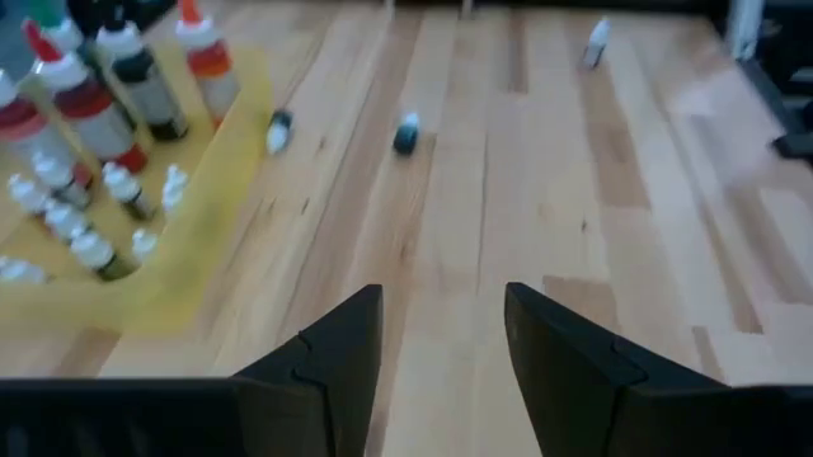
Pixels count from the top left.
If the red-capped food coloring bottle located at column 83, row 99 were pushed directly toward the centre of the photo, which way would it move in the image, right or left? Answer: Right
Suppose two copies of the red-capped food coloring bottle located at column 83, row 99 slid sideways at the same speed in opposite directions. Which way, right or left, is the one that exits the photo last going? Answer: Right
